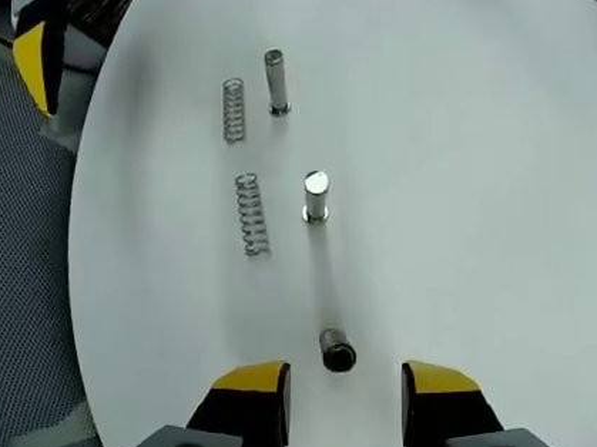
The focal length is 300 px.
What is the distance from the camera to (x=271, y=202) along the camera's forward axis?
7.86 inches

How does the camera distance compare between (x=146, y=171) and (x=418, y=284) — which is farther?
(x=146, y=171)

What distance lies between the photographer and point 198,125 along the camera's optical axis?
21.7cm

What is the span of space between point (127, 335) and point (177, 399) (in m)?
0.06

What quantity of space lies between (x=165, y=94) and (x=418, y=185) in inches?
8.59

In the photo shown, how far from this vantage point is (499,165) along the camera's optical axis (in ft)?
0.67

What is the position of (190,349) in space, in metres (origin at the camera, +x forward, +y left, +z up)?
(0.178, 0.073, -0.081)

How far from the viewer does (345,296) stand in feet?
0.60

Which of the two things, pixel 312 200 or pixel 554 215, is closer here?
pixel 312 200

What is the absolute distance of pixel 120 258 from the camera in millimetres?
194

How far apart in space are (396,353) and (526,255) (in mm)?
129

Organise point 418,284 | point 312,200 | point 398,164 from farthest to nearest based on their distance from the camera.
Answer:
point 398,164, point 418,284, point 312,200

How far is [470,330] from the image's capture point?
17.4 centimetres

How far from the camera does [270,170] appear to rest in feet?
0.67

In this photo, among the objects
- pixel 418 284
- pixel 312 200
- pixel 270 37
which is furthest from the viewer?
pixel 270 37

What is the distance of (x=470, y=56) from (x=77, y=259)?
1.313 feet

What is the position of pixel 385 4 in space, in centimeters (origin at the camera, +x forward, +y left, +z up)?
(25.1, -8.3, 23.5)

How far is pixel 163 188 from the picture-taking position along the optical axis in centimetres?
20.5

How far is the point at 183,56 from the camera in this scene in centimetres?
23.8

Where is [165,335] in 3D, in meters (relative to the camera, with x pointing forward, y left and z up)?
(0.181, 0.091, -0.073)

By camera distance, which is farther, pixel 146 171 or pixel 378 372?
pixel 146 171

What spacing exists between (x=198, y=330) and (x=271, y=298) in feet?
0.18

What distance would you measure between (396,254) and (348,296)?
4.2 cm
